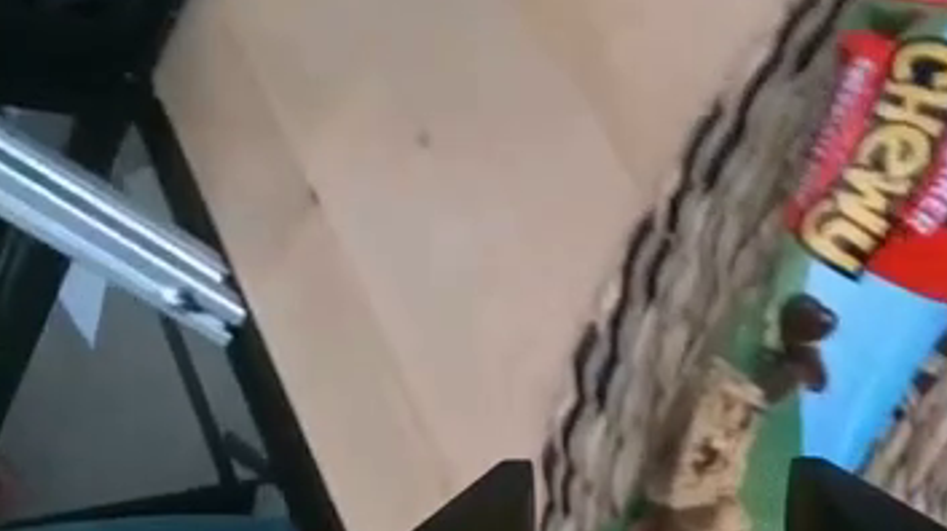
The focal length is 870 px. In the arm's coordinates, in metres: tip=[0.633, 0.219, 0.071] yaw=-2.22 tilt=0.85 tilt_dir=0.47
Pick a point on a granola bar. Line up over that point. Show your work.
Granola bar: at (846, 317)
Spot straight below the gripper: (879, 444)
Offset right in the picture ~ 0.004 m
Offset up in the picture ~ 0.022 m
Picture right, in the arm's axes = (cos(yaw), sin(yaw)) = (cos(-2.22), sin(-2.22)) = (-0.605, -0.797)
Picture up, in the arm's axes = (-sin(yaw), cos(yaw)) = (0.797, -0.605)
Move = offset right * picture right + offset up * picture up = 0.004 * (-0.605, -0.797) + 0.022 * (0.797, -0.605) = (0.015, -0.016) m
Goal = tip + move = (0.633, 0.219) + (0.015, -0.016) = (0.648, 0.203) m
Length of the move = sqrt(0.015**2 + (-0.016)**2) = 0.022 m
Lined up to begin with (within 0.02 m)? 0.022 >= 0.02, so no
